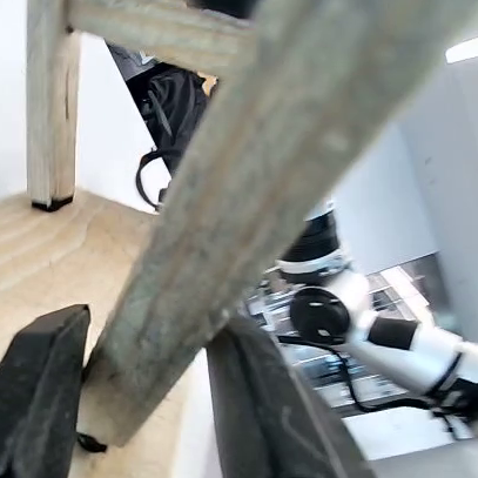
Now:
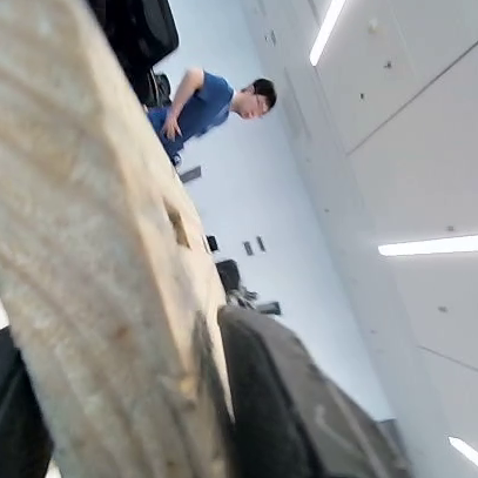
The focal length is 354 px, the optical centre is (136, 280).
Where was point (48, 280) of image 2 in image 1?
moved
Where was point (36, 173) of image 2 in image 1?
moved
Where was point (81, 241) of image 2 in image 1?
moved
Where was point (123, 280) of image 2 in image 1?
moved
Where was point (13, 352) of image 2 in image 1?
on the gripper
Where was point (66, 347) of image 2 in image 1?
moved
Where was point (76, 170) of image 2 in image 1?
moved
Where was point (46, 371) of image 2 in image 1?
moved
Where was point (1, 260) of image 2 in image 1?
moved
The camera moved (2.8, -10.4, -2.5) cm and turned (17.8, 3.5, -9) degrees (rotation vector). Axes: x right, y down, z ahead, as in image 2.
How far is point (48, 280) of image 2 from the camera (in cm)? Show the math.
In image 1: it moved, so can't triangulate
Depth by eye ≈ 6.2 cm
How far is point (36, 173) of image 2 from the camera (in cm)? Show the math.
In image 1: it moved, so can't triangulate
Depth by eye ≈ 6.2 cm
